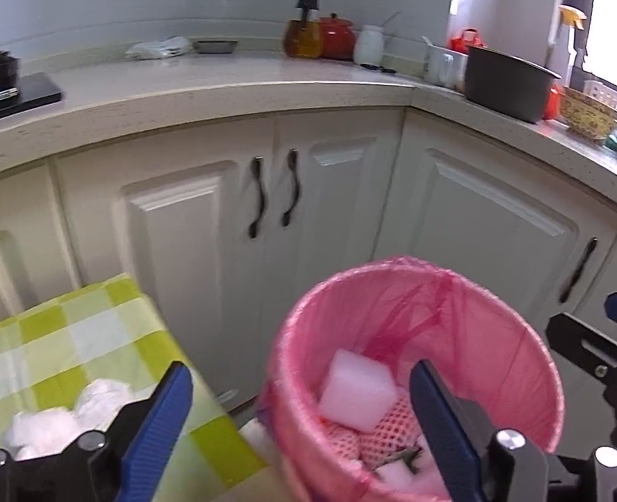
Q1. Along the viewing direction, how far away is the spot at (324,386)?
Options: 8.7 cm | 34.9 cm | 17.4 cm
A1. 34.9 cm

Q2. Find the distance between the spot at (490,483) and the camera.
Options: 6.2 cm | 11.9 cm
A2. 6.2 cm

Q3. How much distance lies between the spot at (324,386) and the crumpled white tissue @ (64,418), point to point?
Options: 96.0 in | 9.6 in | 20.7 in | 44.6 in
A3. 9.6 in

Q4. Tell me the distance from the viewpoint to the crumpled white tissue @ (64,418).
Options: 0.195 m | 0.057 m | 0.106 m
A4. 0.195 m

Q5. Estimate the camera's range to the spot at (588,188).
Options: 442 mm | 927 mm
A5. 442 mm

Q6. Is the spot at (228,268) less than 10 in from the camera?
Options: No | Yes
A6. No

